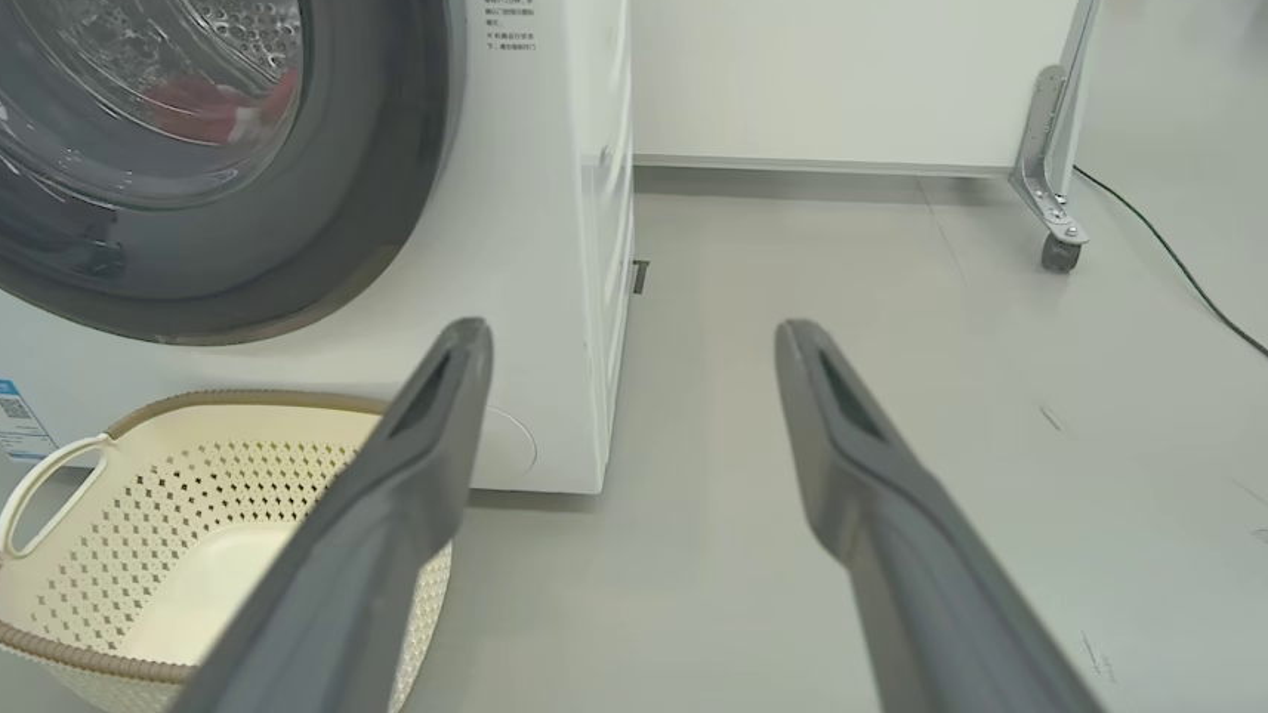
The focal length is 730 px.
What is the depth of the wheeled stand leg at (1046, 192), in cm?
98.8
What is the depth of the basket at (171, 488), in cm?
46.6
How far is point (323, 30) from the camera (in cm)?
38.4
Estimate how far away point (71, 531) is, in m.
0.491
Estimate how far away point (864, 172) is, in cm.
106.2
